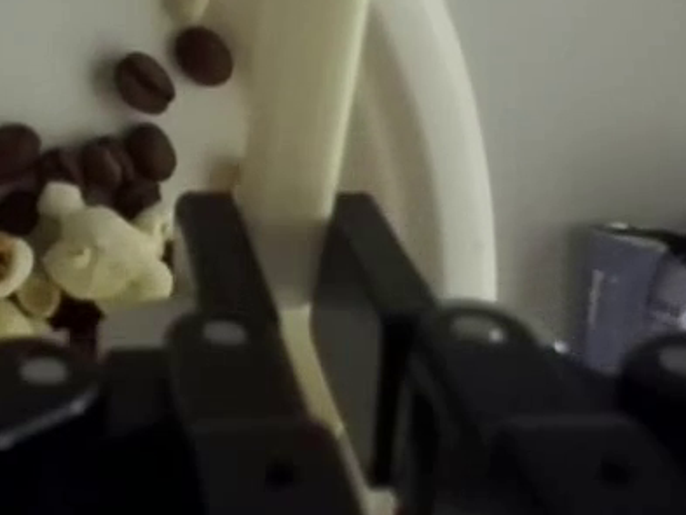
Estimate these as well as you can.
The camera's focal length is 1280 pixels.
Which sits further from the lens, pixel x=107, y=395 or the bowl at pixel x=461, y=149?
That's the bowl at pixel x=461, y=149.
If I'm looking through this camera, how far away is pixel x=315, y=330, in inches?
Looks like 6.8 in.
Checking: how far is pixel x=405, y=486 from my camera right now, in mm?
Around 142 mm.
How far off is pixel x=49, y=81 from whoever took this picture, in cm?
Estimated at 19.0 cm.
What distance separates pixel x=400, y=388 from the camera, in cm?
Its depth is about 14.3 cm.
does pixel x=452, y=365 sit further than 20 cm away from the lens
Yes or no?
no
